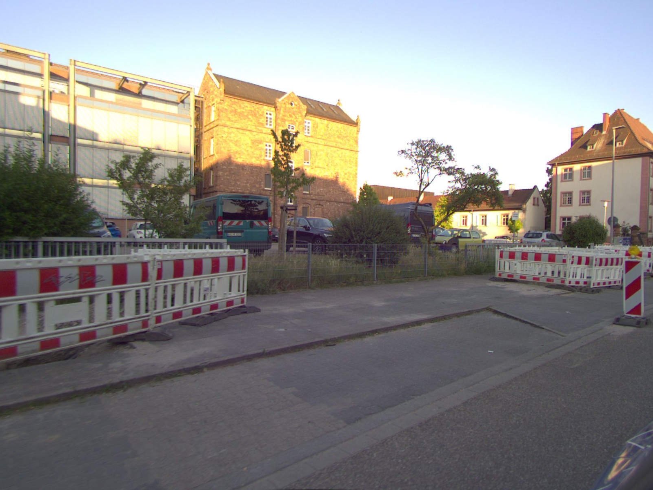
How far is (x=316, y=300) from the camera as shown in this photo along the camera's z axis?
867 cm

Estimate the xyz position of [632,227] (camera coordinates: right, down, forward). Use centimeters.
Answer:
(3464, -193, 4696)

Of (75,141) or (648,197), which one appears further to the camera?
(648,197)

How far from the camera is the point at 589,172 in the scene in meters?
56.6

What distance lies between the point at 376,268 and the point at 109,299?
7.33 metres

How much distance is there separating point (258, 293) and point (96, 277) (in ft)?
15.9

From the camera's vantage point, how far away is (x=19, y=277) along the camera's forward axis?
3913 mm

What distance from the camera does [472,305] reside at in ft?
28.1

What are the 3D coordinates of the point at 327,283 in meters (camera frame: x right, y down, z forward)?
(0.03, 0.99, 10.78)

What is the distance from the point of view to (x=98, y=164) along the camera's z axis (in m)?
40.0

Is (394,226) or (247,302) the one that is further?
(394,226)

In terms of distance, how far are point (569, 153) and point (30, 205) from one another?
64.1m

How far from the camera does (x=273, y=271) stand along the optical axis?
9.91m

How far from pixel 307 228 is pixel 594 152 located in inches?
2059

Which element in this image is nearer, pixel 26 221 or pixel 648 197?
pixel 26 221

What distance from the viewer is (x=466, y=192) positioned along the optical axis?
16.2m

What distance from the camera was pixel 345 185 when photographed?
197ft

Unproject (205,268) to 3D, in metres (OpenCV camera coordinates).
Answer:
(-1.88, 0.35, 6.21)

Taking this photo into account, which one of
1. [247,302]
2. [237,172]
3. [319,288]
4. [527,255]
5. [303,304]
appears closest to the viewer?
[247,302]

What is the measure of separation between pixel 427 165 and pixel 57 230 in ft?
42.8

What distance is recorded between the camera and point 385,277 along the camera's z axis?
1245cm

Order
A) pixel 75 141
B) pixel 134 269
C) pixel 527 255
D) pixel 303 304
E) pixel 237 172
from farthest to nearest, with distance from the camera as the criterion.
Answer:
1. pixel 237 172
2. pixel 75 141
3. pixel 527 255
4. pixel 303 304
5. pixel 134 269

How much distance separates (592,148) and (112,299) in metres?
63.8
